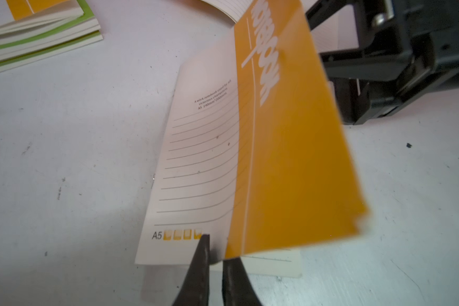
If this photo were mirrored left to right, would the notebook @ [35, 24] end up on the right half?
Yes
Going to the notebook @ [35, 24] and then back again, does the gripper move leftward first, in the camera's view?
Yes
